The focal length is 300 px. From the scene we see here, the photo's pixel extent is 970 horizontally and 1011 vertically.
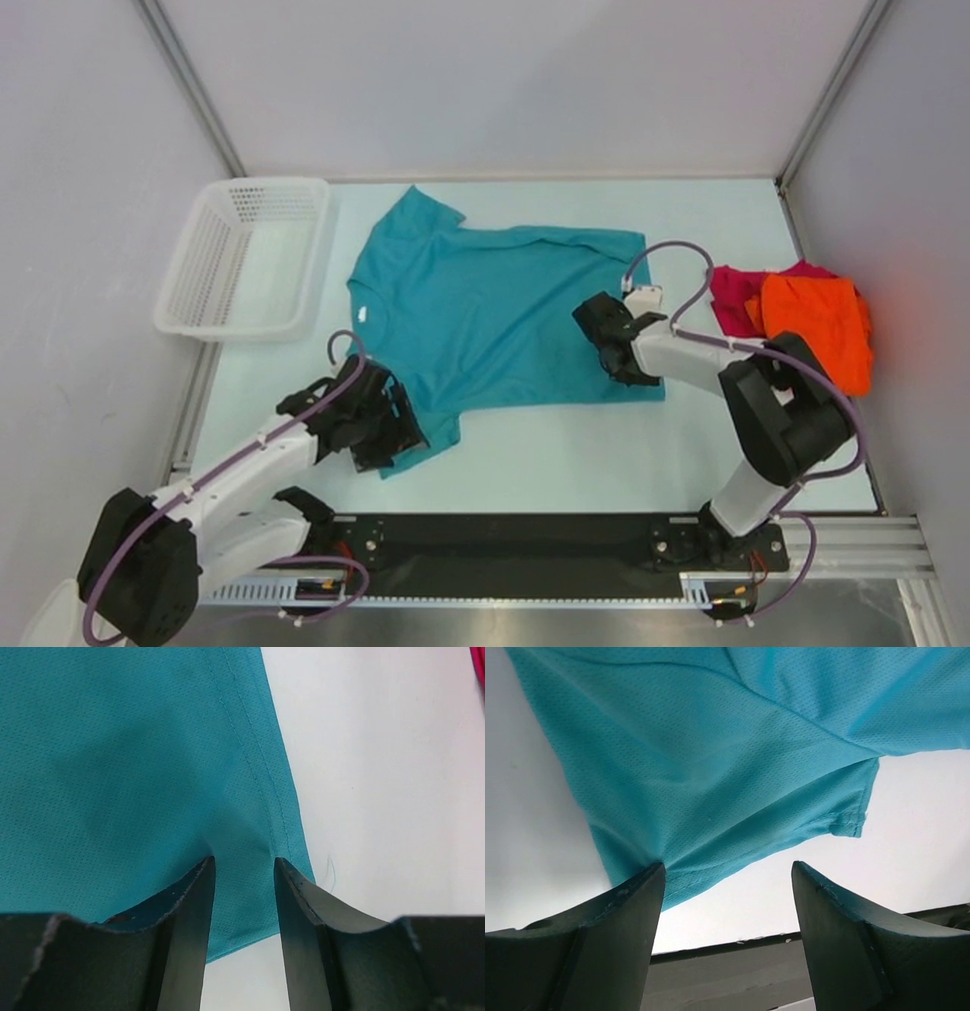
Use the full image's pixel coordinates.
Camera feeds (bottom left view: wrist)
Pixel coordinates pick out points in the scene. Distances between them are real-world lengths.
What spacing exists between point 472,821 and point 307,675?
153 mm

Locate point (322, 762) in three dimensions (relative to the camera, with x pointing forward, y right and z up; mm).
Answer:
(157, 40, 36)

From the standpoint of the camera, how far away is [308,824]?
16.4cm

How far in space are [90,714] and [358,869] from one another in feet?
0.53

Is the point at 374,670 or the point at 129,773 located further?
the point at 374,670

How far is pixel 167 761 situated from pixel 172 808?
0.02m

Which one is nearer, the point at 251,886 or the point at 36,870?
the point at 36,870

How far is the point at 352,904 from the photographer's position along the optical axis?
0.616ft

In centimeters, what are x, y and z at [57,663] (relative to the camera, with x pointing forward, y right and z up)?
(11.1, -7.2, 6.4)

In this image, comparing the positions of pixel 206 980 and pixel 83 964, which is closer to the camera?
pixel 83 964

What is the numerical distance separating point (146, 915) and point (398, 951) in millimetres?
62

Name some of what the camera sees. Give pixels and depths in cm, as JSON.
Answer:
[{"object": "cloth", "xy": [136, 760], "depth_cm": 13.0}]

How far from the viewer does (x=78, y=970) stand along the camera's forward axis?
1.49 inches

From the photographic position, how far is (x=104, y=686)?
118 millimetres

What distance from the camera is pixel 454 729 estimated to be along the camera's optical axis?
0.18 meters

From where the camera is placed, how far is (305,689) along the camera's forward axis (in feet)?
0.47

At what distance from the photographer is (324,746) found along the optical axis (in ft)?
0.51

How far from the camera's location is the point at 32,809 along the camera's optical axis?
0.12 metres
